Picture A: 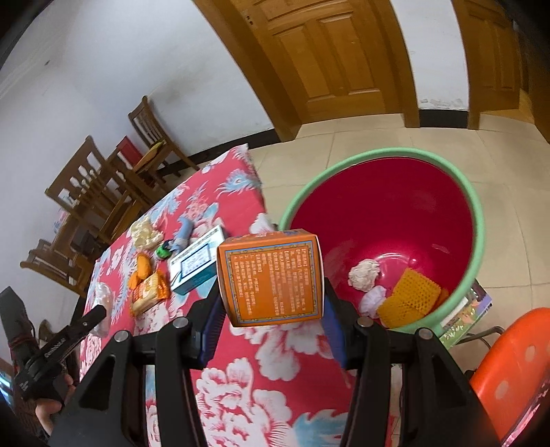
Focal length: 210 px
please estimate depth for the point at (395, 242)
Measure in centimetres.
37.7 centimeters

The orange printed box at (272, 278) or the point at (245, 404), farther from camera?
the point at (245, 404)

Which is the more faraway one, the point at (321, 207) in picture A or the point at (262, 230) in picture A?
the point at (321, 207) in picture A

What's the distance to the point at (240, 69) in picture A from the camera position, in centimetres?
106.0 centimeters

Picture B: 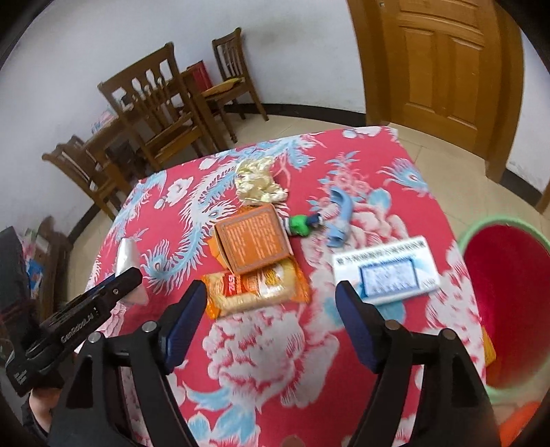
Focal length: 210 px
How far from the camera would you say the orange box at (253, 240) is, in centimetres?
16.1 centimeters

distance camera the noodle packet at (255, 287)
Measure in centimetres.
17.3 centimeters

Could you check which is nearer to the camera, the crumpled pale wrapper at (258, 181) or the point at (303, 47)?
the crumpled pale wrapper at (258, 181)

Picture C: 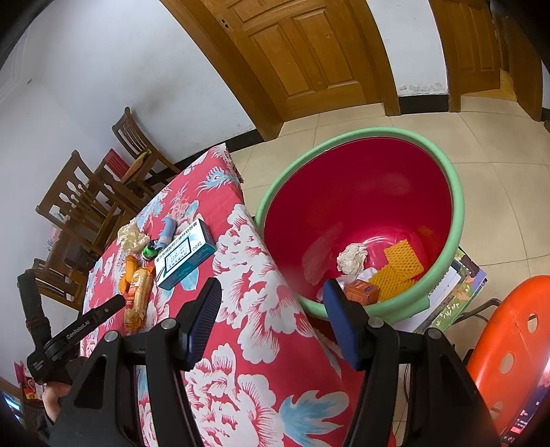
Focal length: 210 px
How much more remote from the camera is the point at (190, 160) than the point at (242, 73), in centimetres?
72.8 centimeters

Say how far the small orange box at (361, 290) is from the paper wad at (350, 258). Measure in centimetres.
9.4 centimeters

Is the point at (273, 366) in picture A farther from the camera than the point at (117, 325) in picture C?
no

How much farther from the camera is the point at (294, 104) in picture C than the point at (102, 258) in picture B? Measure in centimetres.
106.0 centimeters

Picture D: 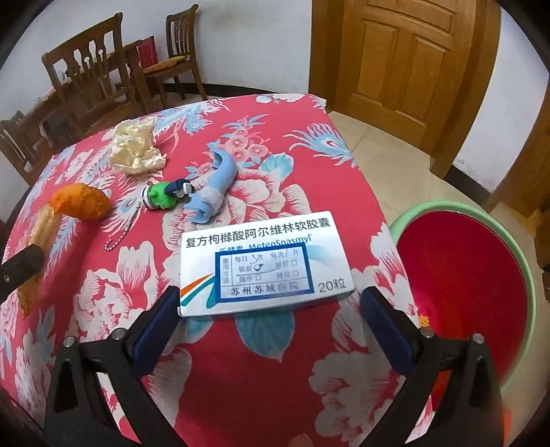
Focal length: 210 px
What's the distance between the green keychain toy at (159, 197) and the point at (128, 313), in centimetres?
8.6 centimeters

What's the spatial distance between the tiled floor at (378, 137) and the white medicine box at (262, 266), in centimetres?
138.8 centimeters

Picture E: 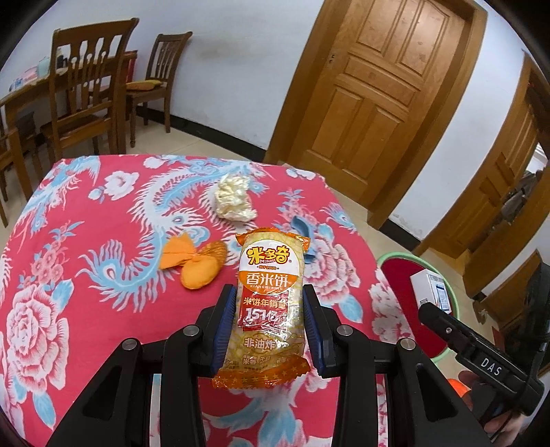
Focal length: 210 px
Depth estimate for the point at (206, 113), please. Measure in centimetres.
143.8 centimeters

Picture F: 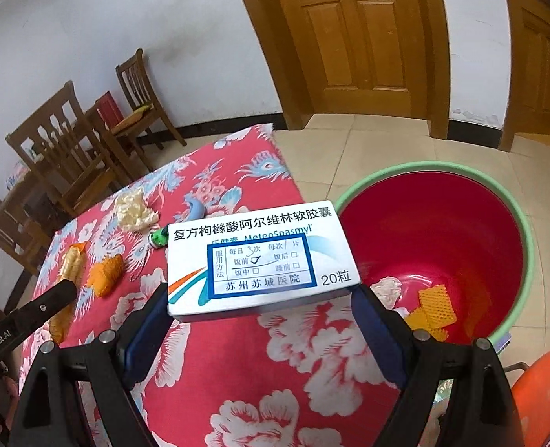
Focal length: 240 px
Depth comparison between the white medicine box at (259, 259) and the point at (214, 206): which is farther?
the point at (214, 206)

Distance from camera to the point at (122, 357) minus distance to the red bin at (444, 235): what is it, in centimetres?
-25.2 centimeters

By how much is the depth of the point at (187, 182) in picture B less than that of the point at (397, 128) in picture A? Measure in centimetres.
66.8 centimeters

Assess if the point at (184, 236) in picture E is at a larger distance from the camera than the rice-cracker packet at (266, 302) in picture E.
yes

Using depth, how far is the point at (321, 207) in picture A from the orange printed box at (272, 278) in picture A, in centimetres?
23.0 centimeters

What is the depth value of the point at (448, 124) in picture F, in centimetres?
94.9 centimeters

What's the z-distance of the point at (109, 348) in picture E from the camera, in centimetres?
12.4 centimeters

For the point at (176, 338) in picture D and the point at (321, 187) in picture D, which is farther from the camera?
the point at (321, 187) in picture D

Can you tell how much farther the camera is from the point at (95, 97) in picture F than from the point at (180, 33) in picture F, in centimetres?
71.8 centimeters

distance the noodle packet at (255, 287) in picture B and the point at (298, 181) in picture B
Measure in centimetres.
15.7 centimeters

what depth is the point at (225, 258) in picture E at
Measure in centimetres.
20.6 centimeters

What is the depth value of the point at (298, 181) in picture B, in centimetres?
27.3 centimeters

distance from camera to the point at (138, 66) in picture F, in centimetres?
127.3 centimeters

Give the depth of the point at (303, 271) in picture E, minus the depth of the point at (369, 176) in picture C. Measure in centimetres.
-17.9 centimeters

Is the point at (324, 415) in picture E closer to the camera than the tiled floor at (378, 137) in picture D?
yes

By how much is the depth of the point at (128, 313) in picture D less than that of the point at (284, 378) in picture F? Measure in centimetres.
3.9 centimeters

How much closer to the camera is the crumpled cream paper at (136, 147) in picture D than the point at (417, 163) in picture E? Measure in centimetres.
87.3 centimeters

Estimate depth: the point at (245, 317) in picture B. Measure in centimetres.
18.0 centimeters

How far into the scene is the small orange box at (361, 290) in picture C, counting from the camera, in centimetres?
31.0 centimeters

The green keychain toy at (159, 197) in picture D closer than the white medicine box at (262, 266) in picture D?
no

